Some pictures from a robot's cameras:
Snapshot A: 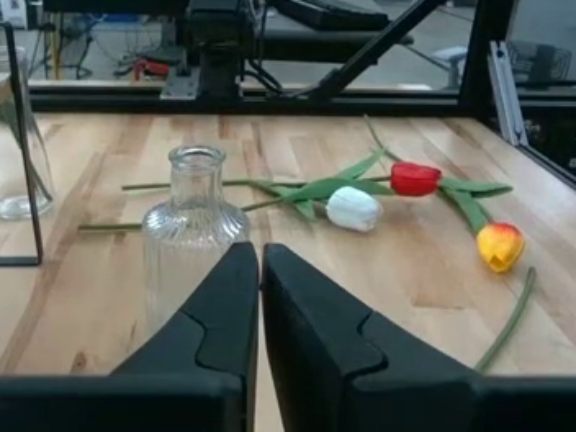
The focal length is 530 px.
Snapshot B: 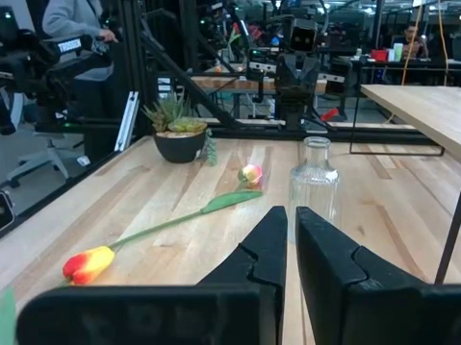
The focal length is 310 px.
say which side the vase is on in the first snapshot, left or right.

Left

